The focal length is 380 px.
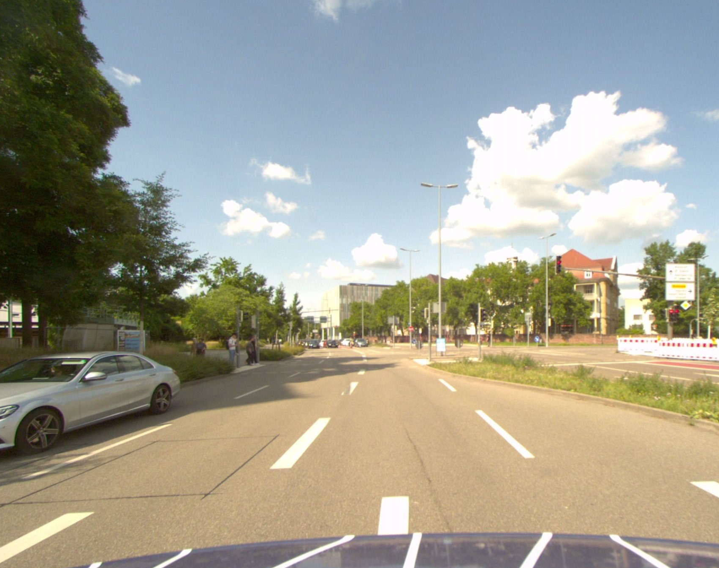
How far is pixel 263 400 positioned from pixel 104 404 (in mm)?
4199

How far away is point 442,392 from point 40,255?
17448 millimetres

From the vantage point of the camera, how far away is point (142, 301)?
13.8 metres

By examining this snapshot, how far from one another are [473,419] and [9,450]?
7.04m

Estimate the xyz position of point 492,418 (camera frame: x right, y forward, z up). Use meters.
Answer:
(2.64, 6.95, -2.62)

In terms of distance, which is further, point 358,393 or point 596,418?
point 358,393

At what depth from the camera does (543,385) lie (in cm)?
1064

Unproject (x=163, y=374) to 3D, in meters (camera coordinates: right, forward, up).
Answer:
(-4.39, 9.40, -2.13)

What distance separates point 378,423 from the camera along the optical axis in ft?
23.7

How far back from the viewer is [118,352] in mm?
24446

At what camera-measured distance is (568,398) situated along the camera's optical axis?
26.6ft

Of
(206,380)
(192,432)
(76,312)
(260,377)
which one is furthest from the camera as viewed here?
(76,312)

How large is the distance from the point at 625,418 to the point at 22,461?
9669 millimetres

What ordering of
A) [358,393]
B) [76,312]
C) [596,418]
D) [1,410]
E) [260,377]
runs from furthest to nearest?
[76,312], [260,377], [358,393], [596,418], [1,410]

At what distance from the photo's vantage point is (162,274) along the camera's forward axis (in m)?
14.1

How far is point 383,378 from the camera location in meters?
15.0

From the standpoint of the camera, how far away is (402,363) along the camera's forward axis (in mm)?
22601

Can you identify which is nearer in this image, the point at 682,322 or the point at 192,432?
the point at 192,432

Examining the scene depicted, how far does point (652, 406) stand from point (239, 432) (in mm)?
8107

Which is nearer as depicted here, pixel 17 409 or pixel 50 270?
pixel 17 409

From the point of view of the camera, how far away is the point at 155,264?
14306 mm

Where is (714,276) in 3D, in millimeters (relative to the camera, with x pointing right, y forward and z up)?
(69270, 66043, 2121)

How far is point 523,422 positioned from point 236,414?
6.54 meters
